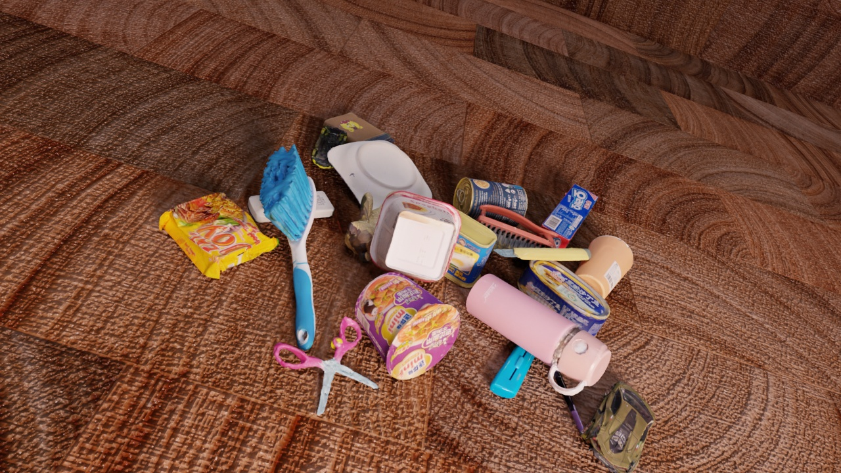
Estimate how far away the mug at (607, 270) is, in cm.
99.6
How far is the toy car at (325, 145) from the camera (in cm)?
107.6
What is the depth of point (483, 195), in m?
1.019
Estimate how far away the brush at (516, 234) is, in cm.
99.7
